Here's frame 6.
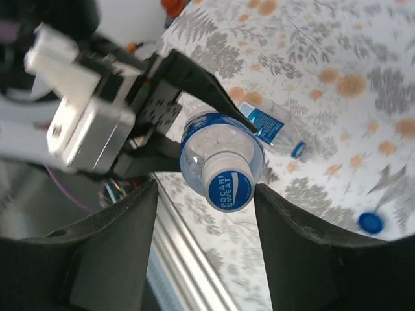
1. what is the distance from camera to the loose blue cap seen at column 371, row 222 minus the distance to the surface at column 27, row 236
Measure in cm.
approx. -41.8 cm
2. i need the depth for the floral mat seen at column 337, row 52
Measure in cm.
approx. 44.0 cm
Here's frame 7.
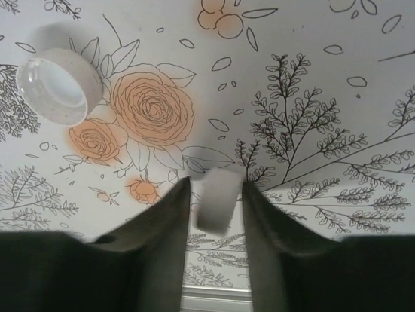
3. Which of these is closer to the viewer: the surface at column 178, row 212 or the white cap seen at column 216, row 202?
the surface at column 178, row 212
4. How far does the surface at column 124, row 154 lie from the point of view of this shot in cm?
approx. 15.5 cm
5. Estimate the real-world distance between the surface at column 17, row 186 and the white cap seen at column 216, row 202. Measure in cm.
approx. 14.4 cm
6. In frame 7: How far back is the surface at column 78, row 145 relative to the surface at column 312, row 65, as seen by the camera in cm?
approx. 5.5 cm
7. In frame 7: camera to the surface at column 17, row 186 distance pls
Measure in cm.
approx. 19.8 cm
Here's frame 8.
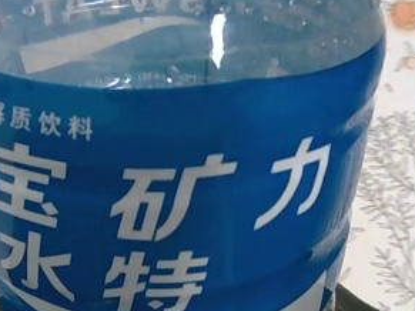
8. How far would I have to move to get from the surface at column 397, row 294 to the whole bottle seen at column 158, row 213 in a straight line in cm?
approx. 28.9 cm
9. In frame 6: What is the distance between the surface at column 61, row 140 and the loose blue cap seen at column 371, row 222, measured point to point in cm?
approx. 38.0 cm
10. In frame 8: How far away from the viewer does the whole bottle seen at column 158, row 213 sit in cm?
approx. 5.8 cm
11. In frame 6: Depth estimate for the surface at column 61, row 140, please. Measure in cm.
approx. 13.7 cm
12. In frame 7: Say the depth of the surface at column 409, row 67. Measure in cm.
approx. 9.6 cm
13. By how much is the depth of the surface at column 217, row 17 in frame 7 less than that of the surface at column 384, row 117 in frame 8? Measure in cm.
23.6 cm
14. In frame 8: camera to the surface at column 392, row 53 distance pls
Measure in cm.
approx. 34.5 cm
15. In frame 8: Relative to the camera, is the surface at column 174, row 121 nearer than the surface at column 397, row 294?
yes
